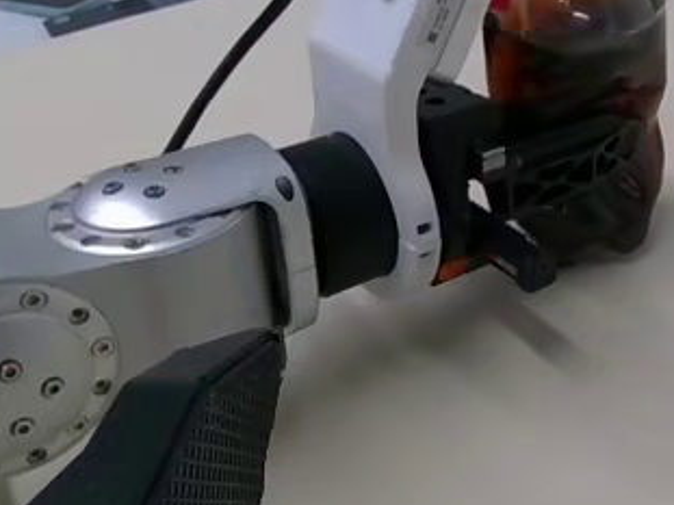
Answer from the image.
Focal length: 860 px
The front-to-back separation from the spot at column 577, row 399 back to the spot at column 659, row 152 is 0.043 metres.
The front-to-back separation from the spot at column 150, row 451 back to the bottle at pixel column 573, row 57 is 0.197 metres.
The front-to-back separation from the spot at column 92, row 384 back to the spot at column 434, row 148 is 0.037 metres.
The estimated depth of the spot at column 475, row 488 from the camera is 0.248 metres.
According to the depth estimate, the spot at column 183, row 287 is 0.221 metres from the camera.
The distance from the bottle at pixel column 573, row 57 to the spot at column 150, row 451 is 0.231 metres.
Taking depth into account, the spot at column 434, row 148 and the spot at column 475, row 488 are 0.102 metres apart.
